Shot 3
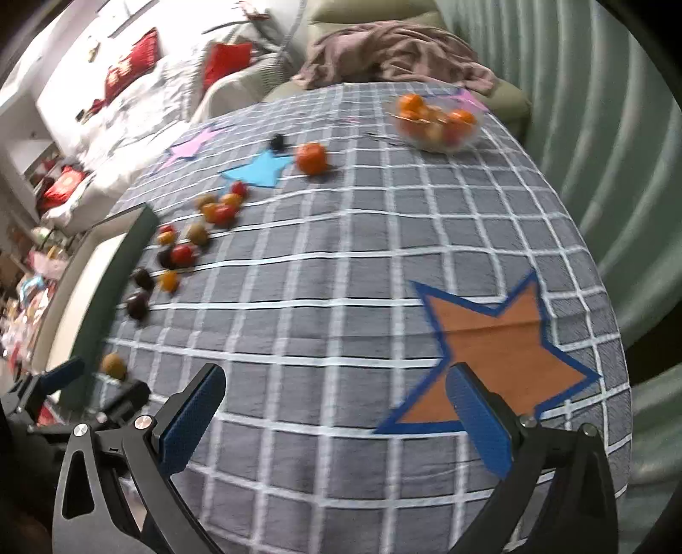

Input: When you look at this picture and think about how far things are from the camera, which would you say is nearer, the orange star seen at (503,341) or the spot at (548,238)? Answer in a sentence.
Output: Of the two, the orange star seen at (503,341) and the spot at (548,238), the one nearest the camera is the orange star seen at (503,341).
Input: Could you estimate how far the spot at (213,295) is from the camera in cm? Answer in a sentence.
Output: The spot at (213,295) sits 20.7 centimeters from the camera.
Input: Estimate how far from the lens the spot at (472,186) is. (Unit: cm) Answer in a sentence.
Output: The spot at (472,186) lies at roughly 22.4 centimeters from the camera.
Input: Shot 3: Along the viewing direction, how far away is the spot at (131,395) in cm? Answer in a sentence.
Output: The distance from the camera to the spot at (131,395) is 11.6 centimeters.
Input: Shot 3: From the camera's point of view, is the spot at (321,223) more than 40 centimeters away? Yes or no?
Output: no
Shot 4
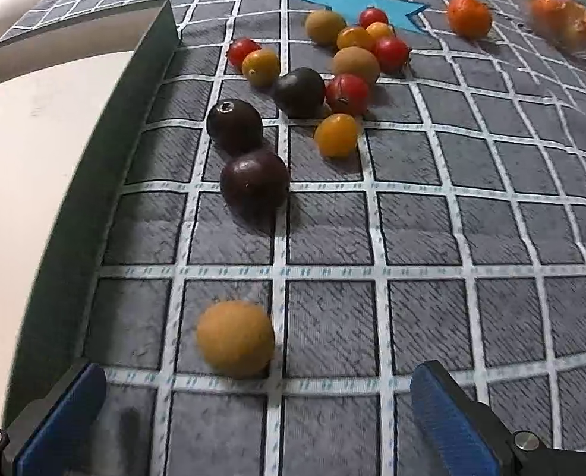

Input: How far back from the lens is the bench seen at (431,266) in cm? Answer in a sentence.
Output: The bench seen at (431,266) appears at a camera distance of 14.2 centimeters.
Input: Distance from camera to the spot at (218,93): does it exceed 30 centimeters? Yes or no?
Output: no
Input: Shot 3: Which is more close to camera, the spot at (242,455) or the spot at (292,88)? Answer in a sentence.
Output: For the spot at (242,455) versus the spot at (292,88), closer to the camera is the spot at (242,455).
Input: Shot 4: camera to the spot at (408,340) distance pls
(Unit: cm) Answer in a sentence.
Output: Judging by eye, the spot at (408,340) is 12.7 centimeters from the camera.
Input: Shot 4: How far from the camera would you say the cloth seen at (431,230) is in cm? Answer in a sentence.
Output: The camera is separated from the cloth seen at (431,230) by 15.2 centimeters.
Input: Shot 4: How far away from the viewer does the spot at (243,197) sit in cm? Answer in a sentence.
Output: The camera sees the spot at (243,197) at a depth of 14.2 centimeters.
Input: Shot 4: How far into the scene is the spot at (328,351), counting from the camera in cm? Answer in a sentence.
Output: The spot at (328,351) has a depth from the camera of 12.5 centimeters.
